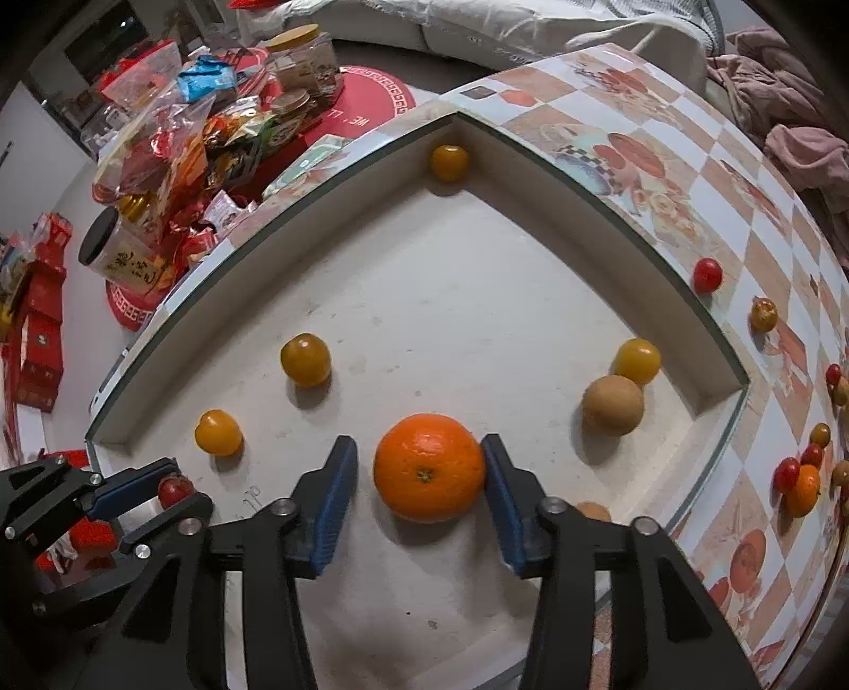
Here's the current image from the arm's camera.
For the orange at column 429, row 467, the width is 3.7 cm.
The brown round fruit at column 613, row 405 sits 10.7 cm from the camera.
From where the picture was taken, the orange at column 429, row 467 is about 9.7 cm away.
